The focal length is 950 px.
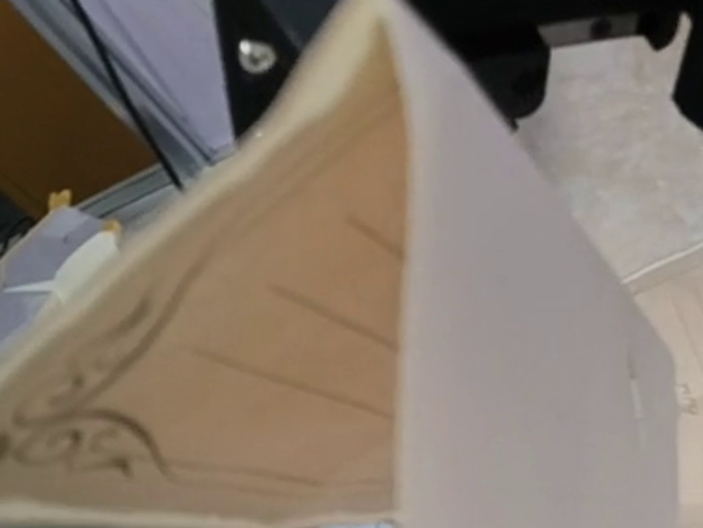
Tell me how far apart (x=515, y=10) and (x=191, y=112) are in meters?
0.661

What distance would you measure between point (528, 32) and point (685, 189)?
0.360m

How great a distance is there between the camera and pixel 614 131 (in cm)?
59.0

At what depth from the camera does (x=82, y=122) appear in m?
1.572

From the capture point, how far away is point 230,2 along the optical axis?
15.8 centimetres

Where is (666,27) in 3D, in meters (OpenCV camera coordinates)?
(0.072, -0.055, 0.210)

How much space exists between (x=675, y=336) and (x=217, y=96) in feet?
1.594

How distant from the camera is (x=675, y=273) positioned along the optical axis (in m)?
0.488

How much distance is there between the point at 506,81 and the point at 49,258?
0.719 meters

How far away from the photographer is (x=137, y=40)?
2.556 ft

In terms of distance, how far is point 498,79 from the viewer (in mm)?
202

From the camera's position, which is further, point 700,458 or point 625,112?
point 625,112

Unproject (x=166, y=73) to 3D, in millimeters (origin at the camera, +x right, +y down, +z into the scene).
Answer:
(-158, -162, 801)

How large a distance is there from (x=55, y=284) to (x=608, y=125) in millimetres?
495

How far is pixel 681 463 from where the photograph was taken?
41.7cm

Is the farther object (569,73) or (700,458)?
(569,73)

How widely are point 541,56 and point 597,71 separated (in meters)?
0.465

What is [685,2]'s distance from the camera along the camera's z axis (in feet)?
0.639

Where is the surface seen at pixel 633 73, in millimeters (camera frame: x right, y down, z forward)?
(188, -129, 617)

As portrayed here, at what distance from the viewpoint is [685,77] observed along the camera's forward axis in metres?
0.198
